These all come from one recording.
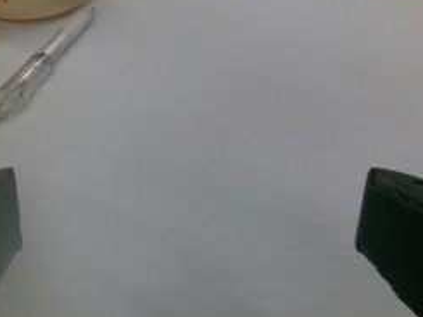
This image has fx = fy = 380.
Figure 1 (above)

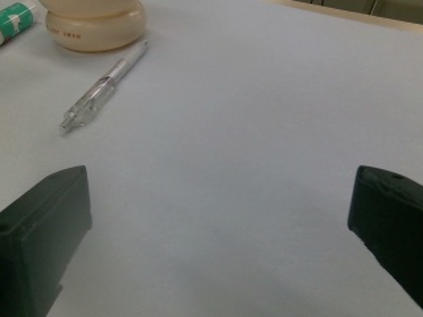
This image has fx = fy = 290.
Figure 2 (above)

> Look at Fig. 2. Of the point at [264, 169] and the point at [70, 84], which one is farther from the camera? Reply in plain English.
For the point at [70, 84] versus the point at [264, 169], the deeper object is the point at [70, 84].
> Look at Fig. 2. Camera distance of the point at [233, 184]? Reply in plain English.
The distance between the camera and the point at [233, 184] comes out to 16.5 cm.
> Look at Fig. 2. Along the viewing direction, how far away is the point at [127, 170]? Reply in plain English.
The camera is separated from the point at [127, 170] by 16.9 cm.
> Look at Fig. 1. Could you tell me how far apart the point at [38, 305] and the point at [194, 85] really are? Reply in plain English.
Measured point to point, the point at [38, 305] and the point at [194, 85] are 14.9 cm apart.
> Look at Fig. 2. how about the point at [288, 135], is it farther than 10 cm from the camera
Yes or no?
yes
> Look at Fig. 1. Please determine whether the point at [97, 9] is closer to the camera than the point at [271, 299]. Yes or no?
no
